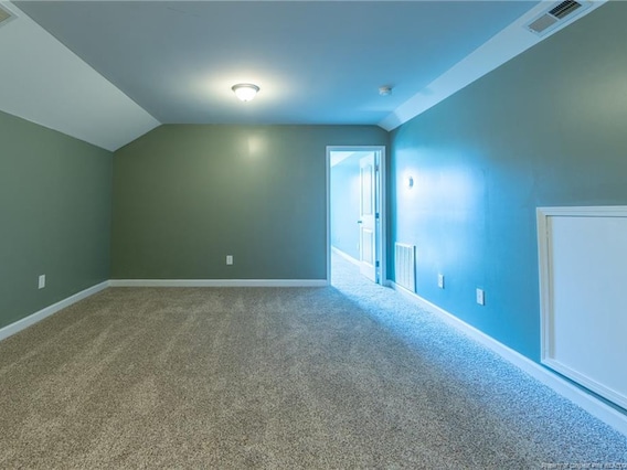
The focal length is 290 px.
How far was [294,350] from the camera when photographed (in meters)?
2.22

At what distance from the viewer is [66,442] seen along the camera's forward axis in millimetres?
1269

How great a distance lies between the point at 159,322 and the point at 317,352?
5.17ft

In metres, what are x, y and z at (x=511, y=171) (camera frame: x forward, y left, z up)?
(2.09, -1.39, 0.45)

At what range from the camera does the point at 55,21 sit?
1835 mm

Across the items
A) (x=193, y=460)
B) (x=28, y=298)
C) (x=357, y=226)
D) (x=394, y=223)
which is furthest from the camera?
(x=357, y=226)

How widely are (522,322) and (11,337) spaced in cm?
394

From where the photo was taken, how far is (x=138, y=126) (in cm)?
370

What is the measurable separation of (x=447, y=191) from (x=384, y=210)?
1295mm

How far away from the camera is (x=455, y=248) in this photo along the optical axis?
273cm

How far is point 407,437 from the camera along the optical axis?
135 cm

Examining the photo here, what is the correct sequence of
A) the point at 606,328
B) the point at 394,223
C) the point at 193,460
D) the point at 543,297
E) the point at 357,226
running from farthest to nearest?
1. the point at 357,226
2. the point at 394,223
3. the point at 543,297
4. the point at 606,328
5. the point at 193,460

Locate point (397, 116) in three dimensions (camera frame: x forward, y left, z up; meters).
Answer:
(3.62, -1.03, 1.46)

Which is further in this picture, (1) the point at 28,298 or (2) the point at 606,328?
(1) the point at 28,298

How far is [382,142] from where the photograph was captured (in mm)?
4130

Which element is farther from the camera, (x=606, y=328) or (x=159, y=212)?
(x=159, y=212)

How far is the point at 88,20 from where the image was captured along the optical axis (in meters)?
1.83

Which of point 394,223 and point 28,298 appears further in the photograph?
point 394,223

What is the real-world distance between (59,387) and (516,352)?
2.92 meters

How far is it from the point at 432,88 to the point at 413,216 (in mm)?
1355

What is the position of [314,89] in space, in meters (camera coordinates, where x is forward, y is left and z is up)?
(2.91, 0.00, 1.45)

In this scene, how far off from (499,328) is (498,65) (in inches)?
76.3

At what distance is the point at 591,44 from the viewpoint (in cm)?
157
